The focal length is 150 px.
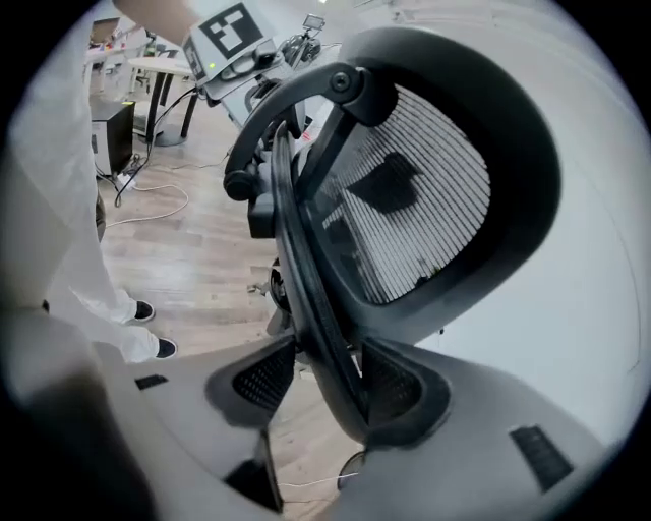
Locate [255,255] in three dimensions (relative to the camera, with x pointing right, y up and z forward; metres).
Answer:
(-0.565, 0.036, 1.157)

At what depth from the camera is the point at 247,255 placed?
3.633 feet

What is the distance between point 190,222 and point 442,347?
1.863 meters

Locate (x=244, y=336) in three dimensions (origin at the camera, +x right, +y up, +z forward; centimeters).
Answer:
(-50.6, -46.9, 82.4)

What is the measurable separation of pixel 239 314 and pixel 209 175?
52.98 inches

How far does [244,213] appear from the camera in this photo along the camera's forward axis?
4.161ft

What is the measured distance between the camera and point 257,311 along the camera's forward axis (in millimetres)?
958

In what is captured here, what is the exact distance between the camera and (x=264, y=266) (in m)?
1.169

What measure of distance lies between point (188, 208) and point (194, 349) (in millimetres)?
1005

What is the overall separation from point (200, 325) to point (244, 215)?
964 millimetres

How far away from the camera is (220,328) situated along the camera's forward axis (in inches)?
29.66

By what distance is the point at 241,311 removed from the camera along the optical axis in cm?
88.7

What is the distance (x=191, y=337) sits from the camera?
2.045ft

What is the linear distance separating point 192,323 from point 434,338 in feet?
4.297

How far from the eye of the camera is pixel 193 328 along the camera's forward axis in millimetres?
654

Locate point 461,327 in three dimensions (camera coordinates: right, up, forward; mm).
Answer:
(836, -415, 726)

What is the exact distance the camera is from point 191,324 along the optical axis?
65.5cm
